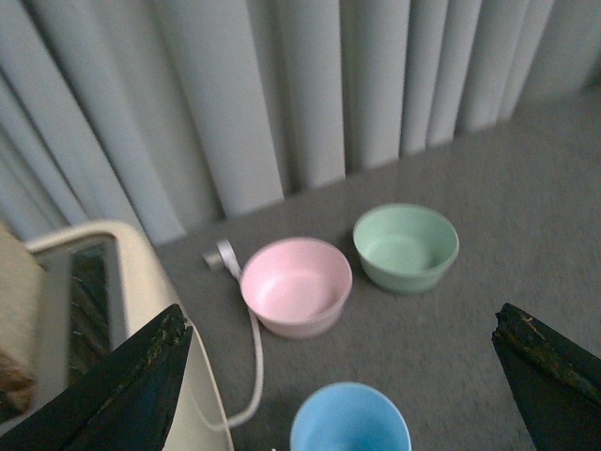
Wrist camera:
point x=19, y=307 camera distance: 225 millimetres.
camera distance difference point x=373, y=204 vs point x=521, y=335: 477 millimetres.
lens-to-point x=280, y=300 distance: 430 millimetres.
